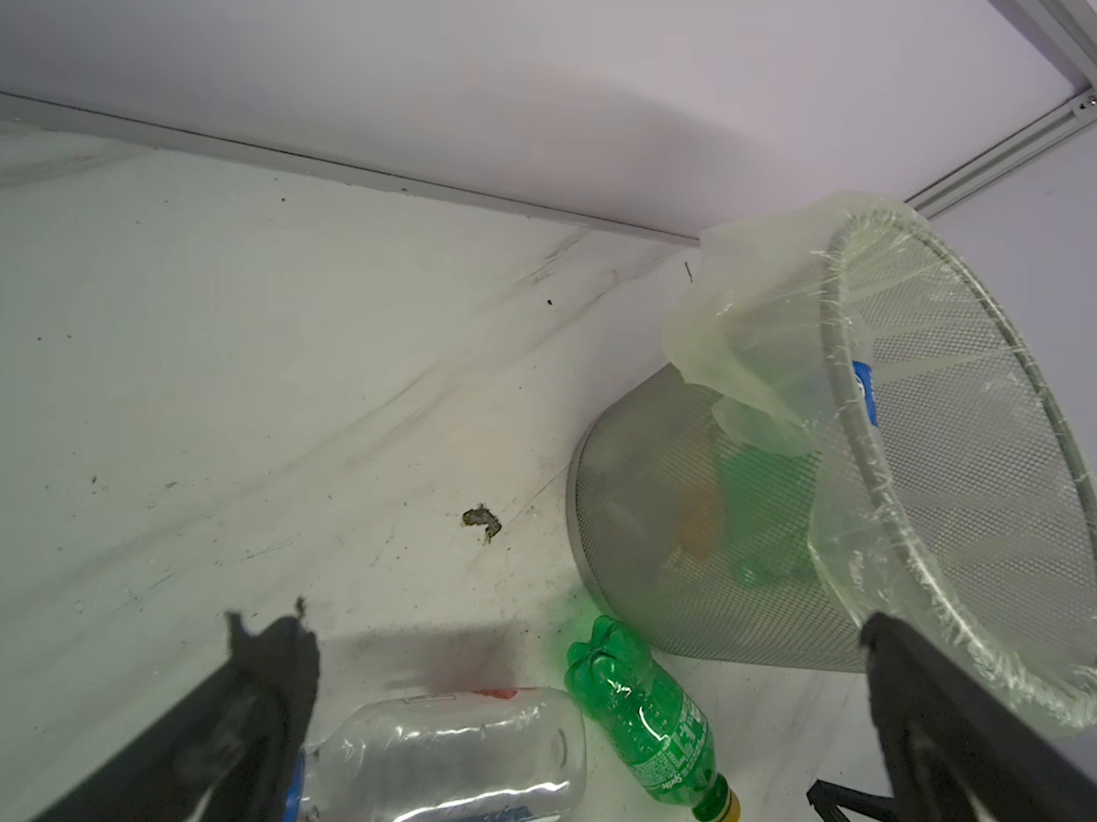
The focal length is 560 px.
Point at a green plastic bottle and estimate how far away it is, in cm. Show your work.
Position in the image: (628, 694)
Edges: (621, 758), (693, 703)
Span in the image = sqrt((693 - 621)**2 + (758 - 703)**2) = 91 px
Physical span ~ 5.9 cm
Distance from the camera = focal length * physical span / span in the image = 560 * 5.9 / 91 = 36.3 cm
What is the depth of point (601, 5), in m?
0.400
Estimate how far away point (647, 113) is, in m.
0.515
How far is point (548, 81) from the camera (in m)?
0.459
